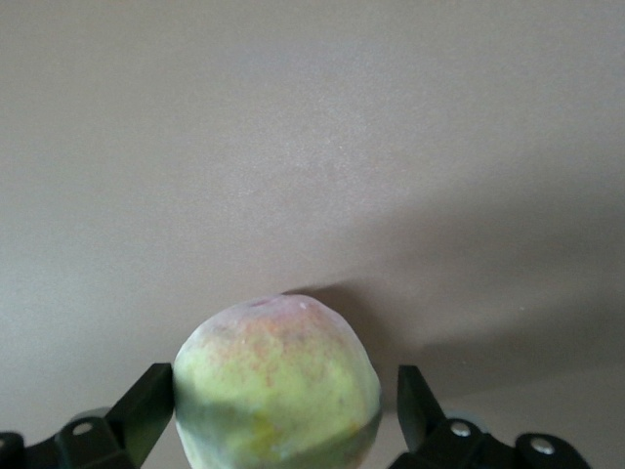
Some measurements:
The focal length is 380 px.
Operator: Let me check the distance from the surface at (x=345, y=112) to the fruit at (x=278, y=386).
Robot: About 4.6 inches, straight-line.
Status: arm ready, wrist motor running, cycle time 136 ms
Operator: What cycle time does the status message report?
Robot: 136 ms
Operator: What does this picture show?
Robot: A round, yellow-green and pinkish fruit sits between two black gripper fingers against a plain greyish surface.
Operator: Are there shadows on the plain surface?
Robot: Yes, there are.
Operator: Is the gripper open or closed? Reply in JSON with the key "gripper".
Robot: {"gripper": "open"}
